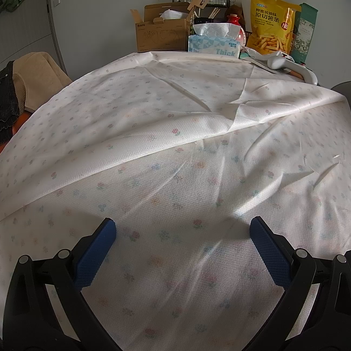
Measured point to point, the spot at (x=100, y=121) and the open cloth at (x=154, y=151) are 10.1 cm apart.
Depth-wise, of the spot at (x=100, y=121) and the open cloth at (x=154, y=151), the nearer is the open cloth at (x=154, y=151).
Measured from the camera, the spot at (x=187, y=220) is 11.8 cm away.
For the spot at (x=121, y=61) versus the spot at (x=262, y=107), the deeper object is the spot at (x=121, y=61).
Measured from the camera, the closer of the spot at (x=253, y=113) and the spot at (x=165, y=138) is the spot at (x=165, y=138).
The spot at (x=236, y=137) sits 16.3 cm from the camera.
